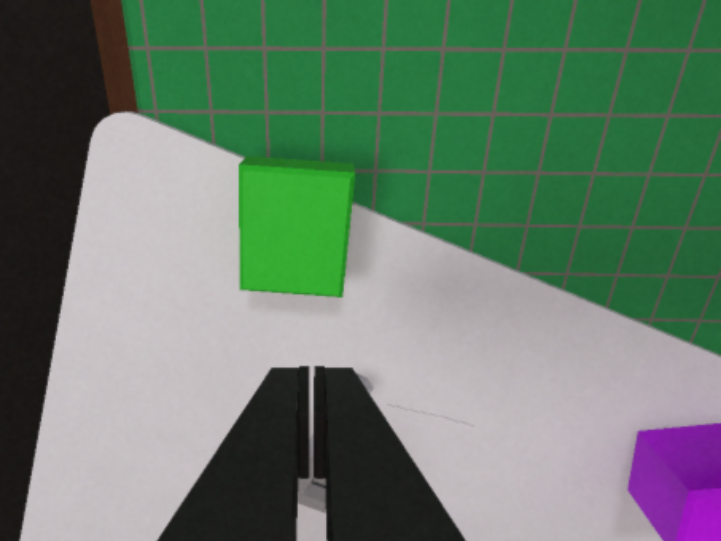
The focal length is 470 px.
Pointing the fingers straight at the block at pixel (680, 486) calls for a shift of 0.115m to the right and 0.055m down.
Relative to my fingers, the spot at pixel (255, 70) is on my left.
To center on the spot at pixel (591, 69), the arm must translate right.
The end effector points straight at the block at pixel (293, 225) after shifting 0.005m to the left and 0.024m up.
In the pointing direction, the distance still to close between the jaws and the block at pixel (293, 225) is 0.040m.
The sideways correction needed to align the end effector with the spot at pixel (408, 172) is 0.027m to the right.
From the hand camera's perspective, the spot at pixel (408, 172) is offset from the gripper centerline by 0.034m up.
